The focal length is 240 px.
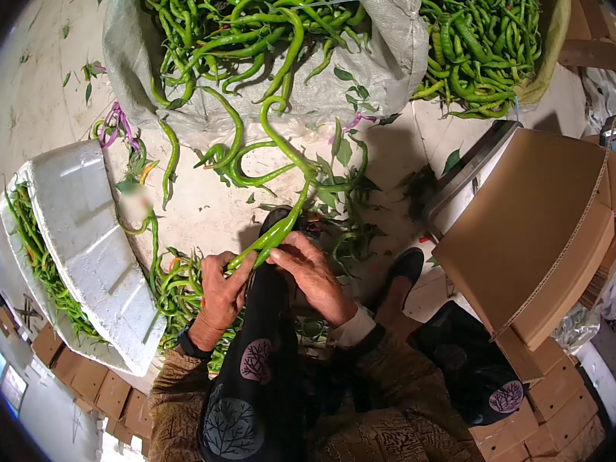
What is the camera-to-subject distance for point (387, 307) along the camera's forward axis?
0.531 m

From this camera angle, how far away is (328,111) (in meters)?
0.398

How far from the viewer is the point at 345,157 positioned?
0.448m

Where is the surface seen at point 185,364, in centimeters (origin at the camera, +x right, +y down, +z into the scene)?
(-20.9, 22.9, 31.8)

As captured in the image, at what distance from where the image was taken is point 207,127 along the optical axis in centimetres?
39.9

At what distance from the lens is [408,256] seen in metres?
0.553

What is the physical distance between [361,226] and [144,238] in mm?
546

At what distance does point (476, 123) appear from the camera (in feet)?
1.344

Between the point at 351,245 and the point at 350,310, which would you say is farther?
the point at 351,245

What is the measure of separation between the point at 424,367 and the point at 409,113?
0.454m

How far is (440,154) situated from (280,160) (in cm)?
34.6

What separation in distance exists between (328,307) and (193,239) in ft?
1.221

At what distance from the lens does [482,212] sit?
35.4 cm

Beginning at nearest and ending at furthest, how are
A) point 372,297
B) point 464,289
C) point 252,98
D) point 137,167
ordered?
point 464,289
point 252,98
point 137,167
point 372,297

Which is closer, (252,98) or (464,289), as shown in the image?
(464,289)

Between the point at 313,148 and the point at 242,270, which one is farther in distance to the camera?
the point at 313,148

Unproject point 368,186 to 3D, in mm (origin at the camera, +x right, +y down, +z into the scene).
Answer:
(125, -92, 472)

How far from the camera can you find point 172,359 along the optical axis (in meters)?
0.321

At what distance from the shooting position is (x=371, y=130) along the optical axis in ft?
1.380

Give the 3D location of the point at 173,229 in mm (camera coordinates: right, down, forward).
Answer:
(-323, -1, 504)

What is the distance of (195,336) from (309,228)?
316mm

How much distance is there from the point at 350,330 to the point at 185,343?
276 millimetres

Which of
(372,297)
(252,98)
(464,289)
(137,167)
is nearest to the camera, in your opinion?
(464,289)
